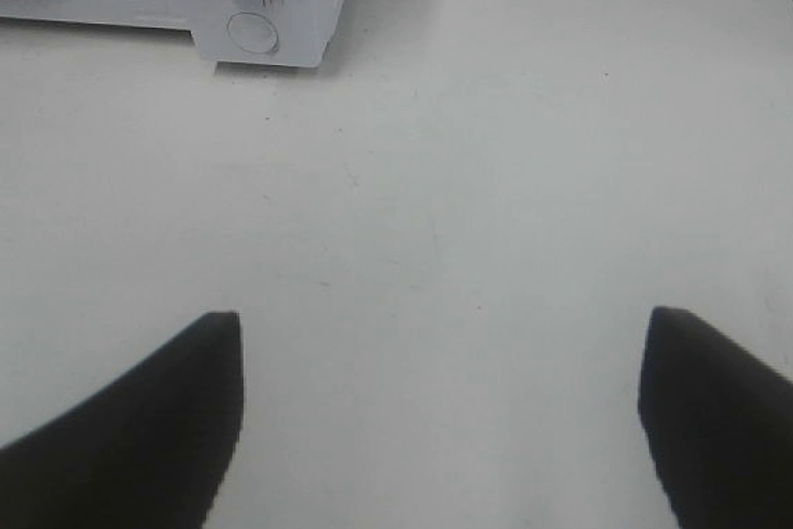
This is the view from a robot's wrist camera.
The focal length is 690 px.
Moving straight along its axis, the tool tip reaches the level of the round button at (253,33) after 16.3 inches.
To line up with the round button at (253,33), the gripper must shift left.
